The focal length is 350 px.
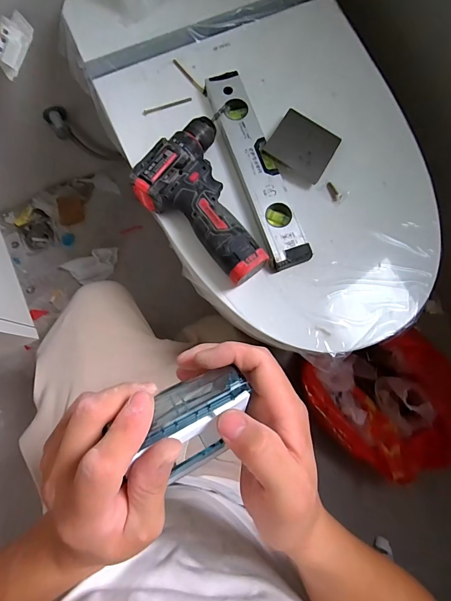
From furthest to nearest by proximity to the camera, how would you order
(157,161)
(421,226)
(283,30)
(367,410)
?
(367,410), (283,30), (421,226), (157,161)

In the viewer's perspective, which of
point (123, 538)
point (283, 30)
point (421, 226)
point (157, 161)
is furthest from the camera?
point (283, 30)

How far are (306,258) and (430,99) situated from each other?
63.3 cm

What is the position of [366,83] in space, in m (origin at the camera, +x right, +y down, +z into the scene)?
(0.205, -0.315, 0.504)

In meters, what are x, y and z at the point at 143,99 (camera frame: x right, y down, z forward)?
(-0.118, -0.292, 0.502)

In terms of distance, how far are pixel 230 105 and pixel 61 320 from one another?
0.432 metres

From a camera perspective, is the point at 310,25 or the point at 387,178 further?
the point at 310,25

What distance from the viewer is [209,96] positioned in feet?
1.624

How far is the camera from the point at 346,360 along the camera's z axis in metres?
0.774

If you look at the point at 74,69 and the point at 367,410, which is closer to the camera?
the point at 74,69

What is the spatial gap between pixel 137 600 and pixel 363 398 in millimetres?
636

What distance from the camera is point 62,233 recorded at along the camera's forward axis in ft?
3.034

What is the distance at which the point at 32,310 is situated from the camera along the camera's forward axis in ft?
2.807

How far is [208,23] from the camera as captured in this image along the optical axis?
0.529 metres

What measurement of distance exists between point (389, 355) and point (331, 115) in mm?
535

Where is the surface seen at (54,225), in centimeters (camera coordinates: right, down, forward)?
(-45.7, -20.0, 92.6)

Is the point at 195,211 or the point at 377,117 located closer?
the point at 195,211

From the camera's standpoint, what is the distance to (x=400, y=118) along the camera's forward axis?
1.601 feet

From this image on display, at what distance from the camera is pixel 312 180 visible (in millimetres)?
462

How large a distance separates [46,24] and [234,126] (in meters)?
0.465

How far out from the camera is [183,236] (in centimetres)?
46.8

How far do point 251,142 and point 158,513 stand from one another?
0.433m

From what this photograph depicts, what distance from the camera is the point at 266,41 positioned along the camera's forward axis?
0.524 metres
